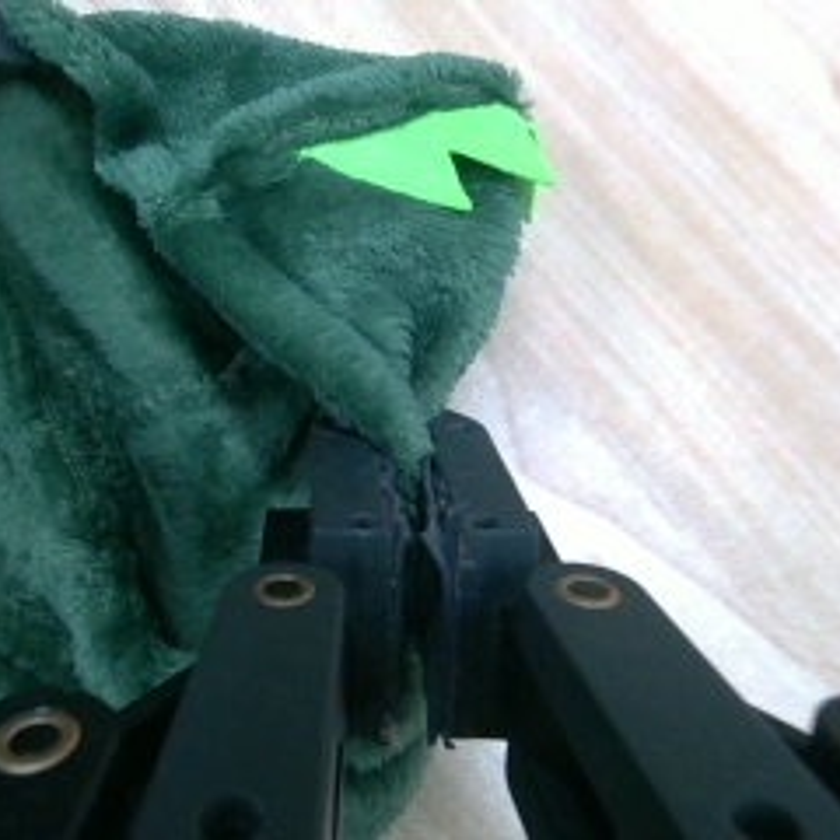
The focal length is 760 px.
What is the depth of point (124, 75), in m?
0.10
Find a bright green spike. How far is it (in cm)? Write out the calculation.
Position in the image: (397, 159)
Endpoints: (415, 121), (438, 205)
Size in pixels = √((438 − 415)² + (205 − 121)²) = 87 px
Real size ≈ 1.1 cm
Distance = focal length × real size / size in pixels = 760 × 1.1 / 87 = 9.6 cm
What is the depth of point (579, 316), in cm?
15.1
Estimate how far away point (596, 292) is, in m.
0.15
